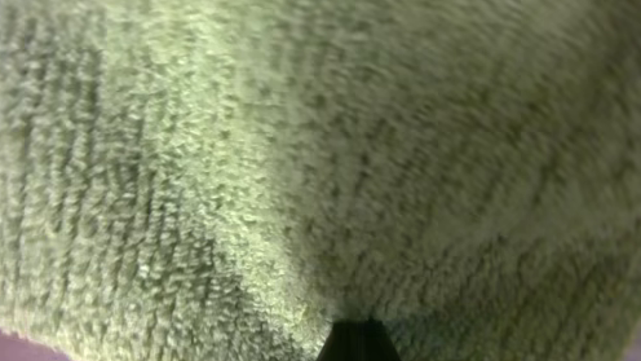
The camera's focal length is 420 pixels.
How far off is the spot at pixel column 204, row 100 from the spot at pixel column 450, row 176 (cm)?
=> 4.9 cm.
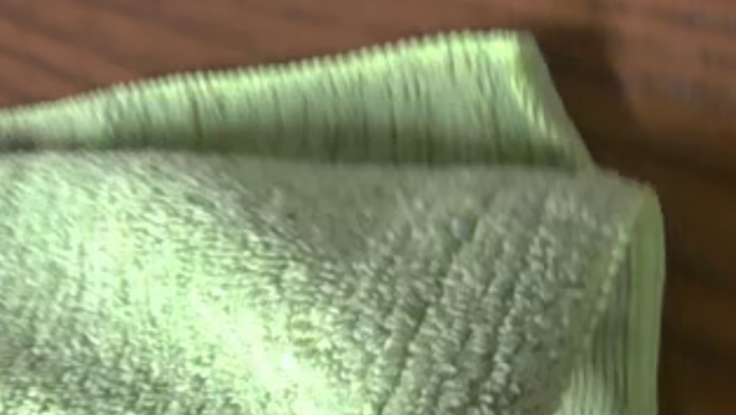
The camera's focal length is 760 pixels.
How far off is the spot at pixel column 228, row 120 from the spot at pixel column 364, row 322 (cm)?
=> 7.9 cm.
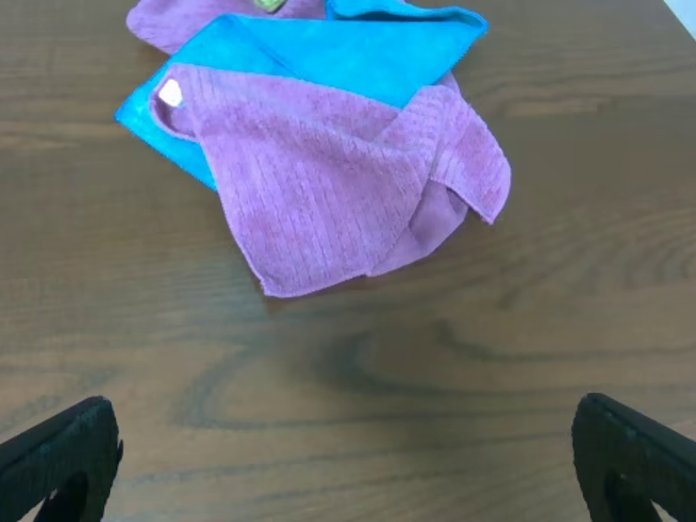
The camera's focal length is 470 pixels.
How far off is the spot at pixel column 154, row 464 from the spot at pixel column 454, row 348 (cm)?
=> 19.7 cm.
